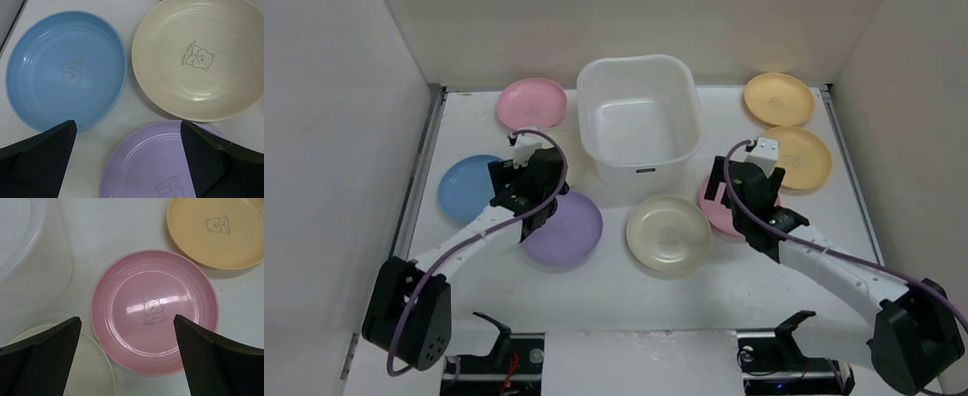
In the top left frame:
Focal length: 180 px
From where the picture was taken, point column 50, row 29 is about 0.324m away.
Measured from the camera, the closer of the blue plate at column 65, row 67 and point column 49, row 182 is point column 49, row 182.
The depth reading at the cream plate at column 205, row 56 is 0.271m.
